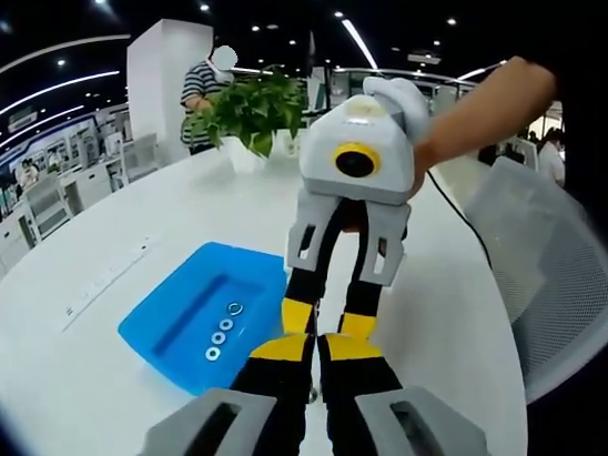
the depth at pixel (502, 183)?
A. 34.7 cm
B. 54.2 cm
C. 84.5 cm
A.
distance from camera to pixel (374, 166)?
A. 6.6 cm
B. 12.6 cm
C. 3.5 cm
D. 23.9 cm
B.
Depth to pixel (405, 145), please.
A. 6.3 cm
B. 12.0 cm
B.
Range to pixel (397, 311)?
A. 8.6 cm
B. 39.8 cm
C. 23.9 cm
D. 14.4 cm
C.
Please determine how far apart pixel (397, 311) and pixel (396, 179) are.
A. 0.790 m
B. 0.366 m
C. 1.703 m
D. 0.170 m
D.
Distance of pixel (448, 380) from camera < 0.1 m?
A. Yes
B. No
B.
